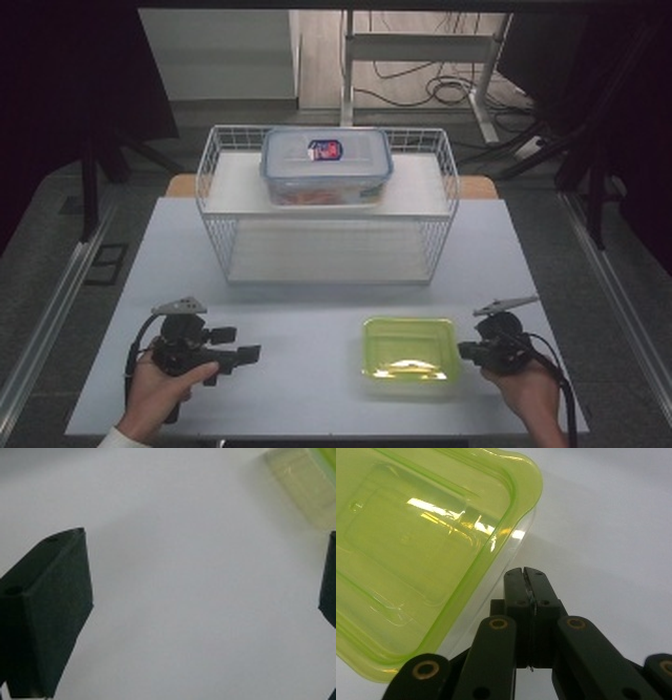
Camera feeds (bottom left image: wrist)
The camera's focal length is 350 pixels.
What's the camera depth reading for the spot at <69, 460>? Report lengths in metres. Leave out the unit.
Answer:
0.208
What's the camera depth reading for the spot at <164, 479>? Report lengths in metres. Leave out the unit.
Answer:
0.234
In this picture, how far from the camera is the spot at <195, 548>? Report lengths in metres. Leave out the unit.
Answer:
0.222
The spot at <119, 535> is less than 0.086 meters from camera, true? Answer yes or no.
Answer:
no
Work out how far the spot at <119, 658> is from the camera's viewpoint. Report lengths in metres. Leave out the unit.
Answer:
0.175
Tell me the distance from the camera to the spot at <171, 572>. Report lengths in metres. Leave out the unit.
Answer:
0.207
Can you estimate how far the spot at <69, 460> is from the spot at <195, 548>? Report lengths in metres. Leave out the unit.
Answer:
0.092
